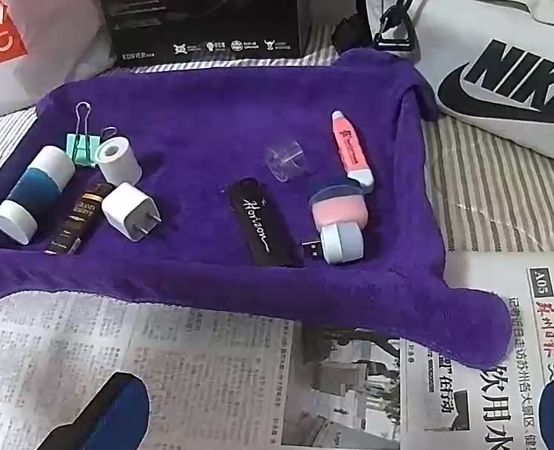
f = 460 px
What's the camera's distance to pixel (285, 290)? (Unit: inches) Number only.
9.4
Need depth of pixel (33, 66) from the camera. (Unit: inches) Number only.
16.5
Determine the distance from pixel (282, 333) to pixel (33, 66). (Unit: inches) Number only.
15.2
